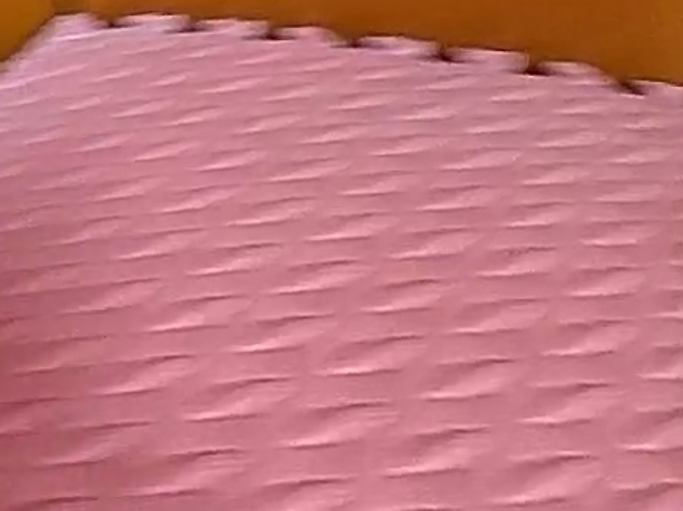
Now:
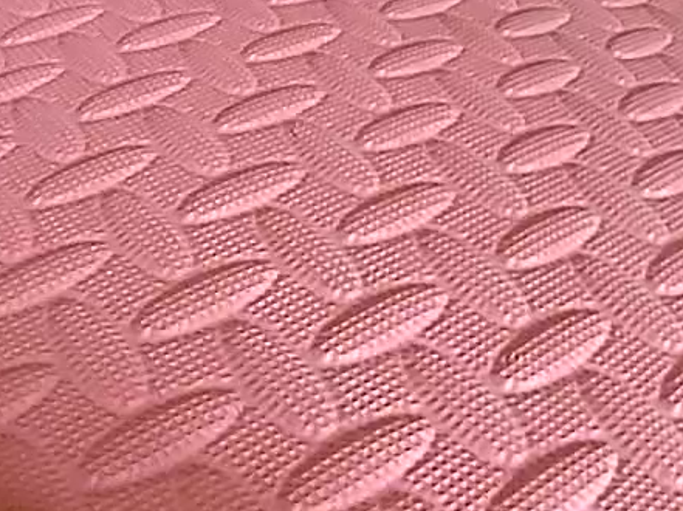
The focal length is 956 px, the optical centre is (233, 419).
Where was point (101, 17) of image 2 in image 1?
out of view
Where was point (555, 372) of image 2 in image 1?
out of view
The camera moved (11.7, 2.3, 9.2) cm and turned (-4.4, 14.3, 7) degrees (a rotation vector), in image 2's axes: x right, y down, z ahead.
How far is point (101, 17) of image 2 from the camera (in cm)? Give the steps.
In image 1: out of view, so can't triangulate
Depth by eye ≈ 23.4 cm
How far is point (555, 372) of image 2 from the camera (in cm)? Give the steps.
In image 1: out of view, so can't triangulate
Depth by eye ≈ 16.2 cm
